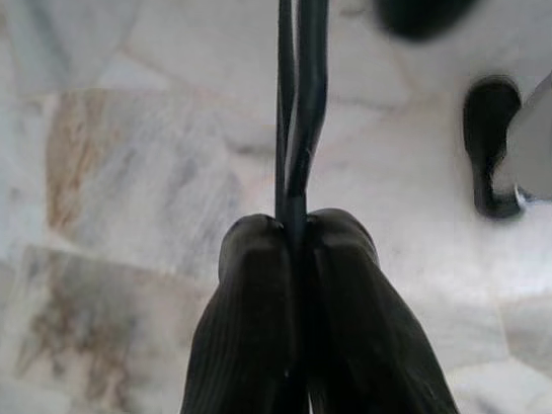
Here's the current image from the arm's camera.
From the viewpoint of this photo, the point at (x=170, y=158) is 688 mm away.
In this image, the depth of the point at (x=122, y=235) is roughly 745 mm.
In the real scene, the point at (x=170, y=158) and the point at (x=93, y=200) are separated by 188 mm, point to point.
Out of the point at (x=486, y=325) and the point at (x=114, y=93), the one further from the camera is the point at (x=114, y=93).
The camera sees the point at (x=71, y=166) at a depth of 758 mm.
